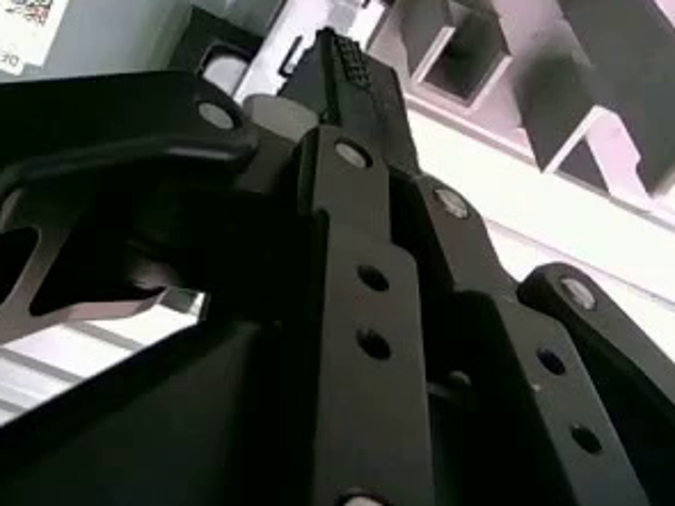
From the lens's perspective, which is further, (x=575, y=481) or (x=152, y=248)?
(x=152, y=248)

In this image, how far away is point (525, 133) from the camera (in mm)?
412

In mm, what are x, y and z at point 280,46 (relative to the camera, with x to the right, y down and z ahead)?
(-13, -47, 203)

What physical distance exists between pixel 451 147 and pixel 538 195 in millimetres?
51

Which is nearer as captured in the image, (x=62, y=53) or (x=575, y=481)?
(x=575, y=481)

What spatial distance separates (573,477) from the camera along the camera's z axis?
8.3cm

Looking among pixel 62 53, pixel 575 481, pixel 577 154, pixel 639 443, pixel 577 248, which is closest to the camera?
pixel 575 481

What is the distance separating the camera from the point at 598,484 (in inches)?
3.29

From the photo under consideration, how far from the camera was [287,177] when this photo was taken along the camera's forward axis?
121 mm

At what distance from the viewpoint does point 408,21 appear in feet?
1.221

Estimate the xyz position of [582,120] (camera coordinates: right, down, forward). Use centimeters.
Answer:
(9.6, -5.3, 36.1)

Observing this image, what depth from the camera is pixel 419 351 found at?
0.297 feet

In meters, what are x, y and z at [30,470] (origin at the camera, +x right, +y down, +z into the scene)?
(-0.023, 0.016, 0.067)

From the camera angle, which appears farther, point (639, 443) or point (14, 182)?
point (639, 443)

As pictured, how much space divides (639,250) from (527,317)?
1.231ft

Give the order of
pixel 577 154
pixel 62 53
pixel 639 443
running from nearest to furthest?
1. pixel 639 443
2. pixel 62 53
3. pixel 577 154

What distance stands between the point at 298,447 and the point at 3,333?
41mm

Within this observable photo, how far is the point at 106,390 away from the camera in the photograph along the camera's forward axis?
0.256 ft

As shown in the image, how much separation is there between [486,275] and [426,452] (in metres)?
0.042

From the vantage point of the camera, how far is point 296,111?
0.451ft

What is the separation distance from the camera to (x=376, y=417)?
0.079 metres

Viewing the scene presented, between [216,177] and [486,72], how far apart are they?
0.256m

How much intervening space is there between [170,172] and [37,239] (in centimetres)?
1.8
